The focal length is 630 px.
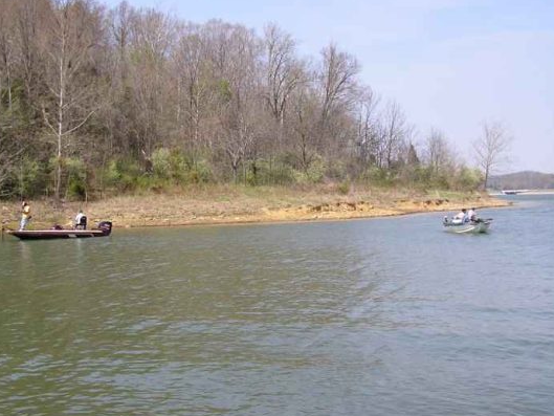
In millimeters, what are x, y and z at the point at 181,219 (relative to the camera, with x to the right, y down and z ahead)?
(-7926, 958, 51760)

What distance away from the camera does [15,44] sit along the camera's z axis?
2523 inches

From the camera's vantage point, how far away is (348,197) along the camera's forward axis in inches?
2686

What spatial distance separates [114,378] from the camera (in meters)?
11.6

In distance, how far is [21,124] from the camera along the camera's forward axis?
185 feet

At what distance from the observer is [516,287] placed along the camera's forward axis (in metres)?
21.1

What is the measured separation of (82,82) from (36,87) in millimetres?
5708

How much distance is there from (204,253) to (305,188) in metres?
40.9

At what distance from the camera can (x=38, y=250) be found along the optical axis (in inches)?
1347

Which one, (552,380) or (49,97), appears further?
(49,97)

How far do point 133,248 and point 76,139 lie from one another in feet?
99.2

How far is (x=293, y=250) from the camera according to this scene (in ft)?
106

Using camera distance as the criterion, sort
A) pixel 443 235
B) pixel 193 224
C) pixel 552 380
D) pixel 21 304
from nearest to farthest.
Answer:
pixel 552 380 < pixel 21 304 < pixel 443 235 < pixel 193 224

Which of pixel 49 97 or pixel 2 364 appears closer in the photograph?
pixel 2 364

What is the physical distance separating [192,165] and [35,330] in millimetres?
50912

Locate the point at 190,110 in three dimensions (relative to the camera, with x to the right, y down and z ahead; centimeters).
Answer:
(-1041, -1165, 7465)

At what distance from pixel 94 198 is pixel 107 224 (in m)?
15.8

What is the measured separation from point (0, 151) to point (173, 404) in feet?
164

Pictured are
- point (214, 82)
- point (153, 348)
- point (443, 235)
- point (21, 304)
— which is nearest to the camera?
point (153, 348)

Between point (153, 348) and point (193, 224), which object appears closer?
point (153, 348)

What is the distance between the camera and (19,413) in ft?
32.3

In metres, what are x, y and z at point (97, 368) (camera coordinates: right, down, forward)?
(-3.55, 3.17, 12.24)

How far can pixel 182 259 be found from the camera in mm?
28930
